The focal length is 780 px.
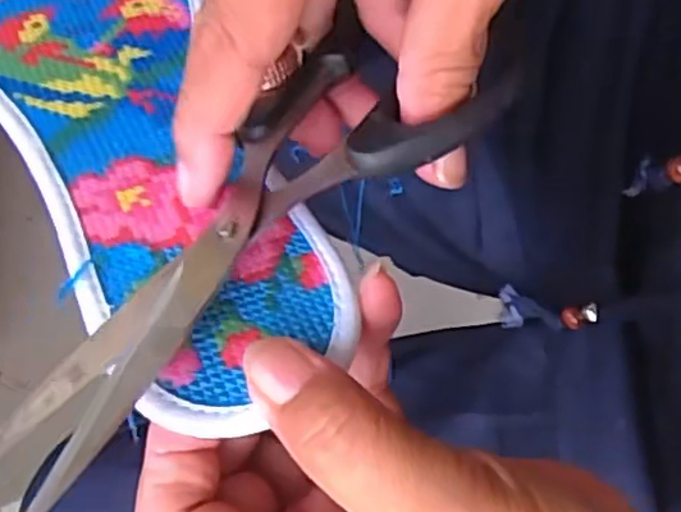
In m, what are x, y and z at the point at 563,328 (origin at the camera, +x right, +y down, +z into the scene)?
(0.092, 0.030, 0.313)

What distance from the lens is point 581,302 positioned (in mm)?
306

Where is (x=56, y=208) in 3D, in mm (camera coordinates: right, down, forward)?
(-71, -11, 203)

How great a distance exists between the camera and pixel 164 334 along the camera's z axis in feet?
0.551

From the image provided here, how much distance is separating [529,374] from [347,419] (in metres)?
0.208

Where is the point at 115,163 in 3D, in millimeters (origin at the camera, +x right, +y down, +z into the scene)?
(-59, -24, 215)

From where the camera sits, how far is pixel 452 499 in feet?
0.450

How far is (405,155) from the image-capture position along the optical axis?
7.46 inches

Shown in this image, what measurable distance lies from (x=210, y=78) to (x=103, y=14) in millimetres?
108

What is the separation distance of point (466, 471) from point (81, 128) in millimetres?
147

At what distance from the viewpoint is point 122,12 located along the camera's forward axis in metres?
0.269

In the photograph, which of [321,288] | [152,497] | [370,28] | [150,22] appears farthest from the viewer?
[150,22]

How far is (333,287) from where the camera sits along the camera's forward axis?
18.9cm

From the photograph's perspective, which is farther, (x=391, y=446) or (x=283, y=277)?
(x=283, y=277)

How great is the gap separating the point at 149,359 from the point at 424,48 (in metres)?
0.095

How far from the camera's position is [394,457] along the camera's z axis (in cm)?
14.3

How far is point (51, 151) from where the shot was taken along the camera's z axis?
0.216 meters

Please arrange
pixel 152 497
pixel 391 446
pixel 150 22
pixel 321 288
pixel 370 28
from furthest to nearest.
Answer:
1. pixel 150 22
2. pixel 370 28
3. pixel 321 288
4. pixel 152 497
5. pixel 391 446

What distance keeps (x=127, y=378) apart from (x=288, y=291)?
45mm

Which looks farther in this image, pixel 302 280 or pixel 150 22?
pixel 150 22

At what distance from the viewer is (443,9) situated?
183 mm

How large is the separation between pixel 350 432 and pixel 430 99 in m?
0.087

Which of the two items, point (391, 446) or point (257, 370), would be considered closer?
point (391, 446)
